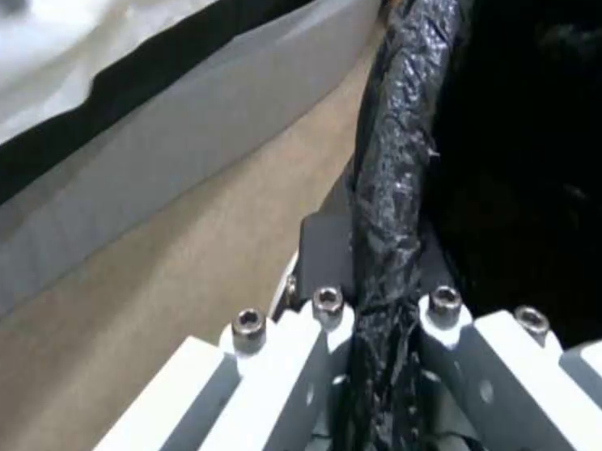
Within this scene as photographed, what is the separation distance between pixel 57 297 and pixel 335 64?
2.132ft

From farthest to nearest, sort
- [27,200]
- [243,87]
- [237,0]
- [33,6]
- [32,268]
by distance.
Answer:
[243,87]
[237,0]
[32,268]
[27,200]
[33,6]

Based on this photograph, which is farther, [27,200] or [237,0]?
[237,0]

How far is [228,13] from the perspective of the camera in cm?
62.0

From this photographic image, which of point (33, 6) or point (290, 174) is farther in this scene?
point (290, 174)

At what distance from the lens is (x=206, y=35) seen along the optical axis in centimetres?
59.3

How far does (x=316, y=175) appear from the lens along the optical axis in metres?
0.798

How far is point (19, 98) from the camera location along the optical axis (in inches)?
13.24

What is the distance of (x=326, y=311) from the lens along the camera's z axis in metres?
0.096

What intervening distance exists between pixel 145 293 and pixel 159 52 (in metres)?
0.266

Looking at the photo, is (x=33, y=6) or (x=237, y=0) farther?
(x=237, y=0)

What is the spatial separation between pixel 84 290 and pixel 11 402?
0.134 meters

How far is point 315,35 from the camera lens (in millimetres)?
801

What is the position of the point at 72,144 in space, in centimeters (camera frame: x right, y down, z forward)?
(-26.4, -7.1, 47.0)

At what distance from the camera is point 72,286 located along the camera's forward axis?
0.597m

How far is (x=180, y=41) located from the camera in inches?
21.66

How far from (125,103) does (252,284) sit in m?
0.271

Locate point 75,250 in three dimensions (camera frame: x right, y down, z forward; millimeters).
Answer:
(-327, 27, 594)

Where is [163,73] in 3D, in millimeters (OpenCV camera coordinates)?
(-190, -159, 555)

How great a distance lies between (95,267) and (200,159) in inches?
8.24

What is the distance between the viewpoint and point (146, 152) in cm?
60.7

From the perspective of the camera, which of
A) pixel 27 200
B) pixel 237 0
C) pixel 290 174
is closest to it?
pixel 27 200

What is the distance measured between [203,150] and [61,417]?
14.17 inches
